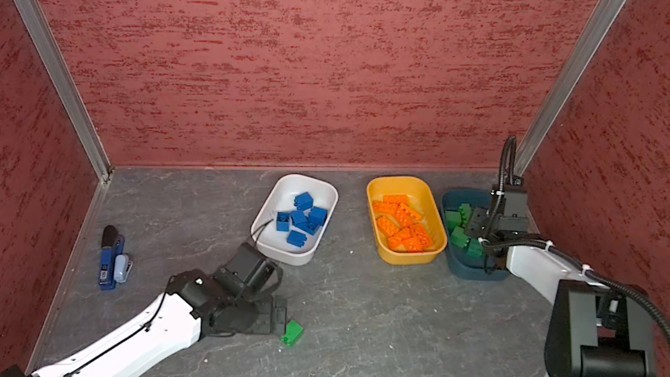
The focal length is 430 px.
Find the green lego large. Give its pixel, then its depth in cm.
(291, 331), 90.4 cm
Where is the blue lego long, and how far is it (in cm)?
(304, 199), 114.2 cm
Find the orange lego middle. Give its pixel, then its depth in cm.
(403, 242), 107.9 cm
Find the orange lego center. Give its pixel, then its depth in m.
(384, 222), 1.098 m
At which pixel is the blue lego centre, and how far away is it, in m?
(317, 216), 1.097 m
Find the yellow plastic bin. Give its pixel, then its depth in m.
(418, 190), 1.137 m
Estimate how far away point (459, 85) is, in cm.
106.0
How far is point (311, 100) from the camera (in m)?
1.084
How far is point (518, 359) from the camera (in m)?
0.899
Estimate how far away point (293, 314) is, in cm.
95.3
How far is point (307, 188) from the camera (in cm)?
113.4
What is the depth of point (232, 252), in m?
1.058
